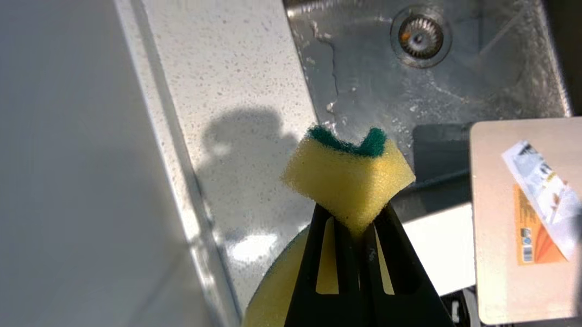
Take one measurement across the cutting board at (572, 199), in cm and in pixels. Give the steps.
Physical span ~ 24.6 cm
Edges: (568, 118), (578, 315)
Apparent span = sqrt((578 - 568)**2 + (315 - 118)**2) = 197 px
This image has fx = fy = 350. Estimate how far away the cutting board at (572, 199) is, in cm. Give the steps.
Depth = focal length * physical span / apparent span = 350 * 24.6 / 197 = 43.7 cm
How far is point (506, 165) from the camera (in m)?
0.425
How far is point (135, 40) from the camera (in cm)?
38.3
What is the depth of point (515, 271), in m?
0.427
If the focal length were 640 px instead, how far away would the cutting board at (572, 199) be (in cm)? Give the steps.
Depth = focal length * physical span / apparent span = 640 * 24.6 / 197 = 79.9 cm
